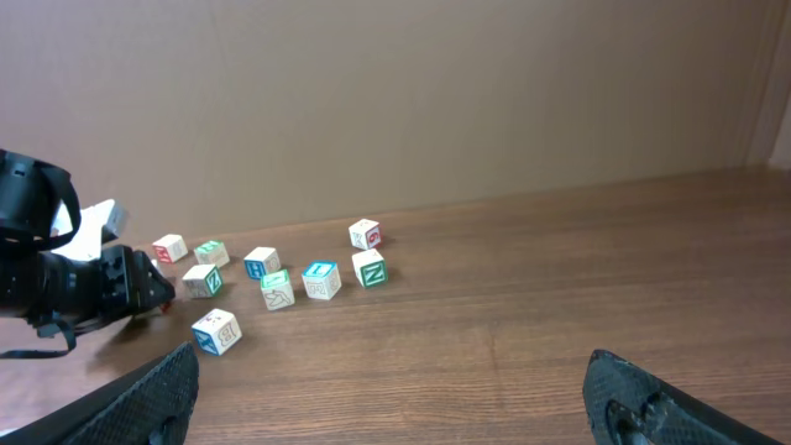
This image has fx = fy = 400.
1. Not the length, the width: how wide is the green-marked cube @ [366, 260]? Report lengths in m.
0.035 meters
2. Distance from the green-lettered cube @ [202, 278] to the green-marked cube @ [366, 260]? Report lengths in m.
0.198 meters
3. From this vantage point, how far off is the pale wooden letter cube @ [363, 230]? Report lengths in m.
0.524 meters
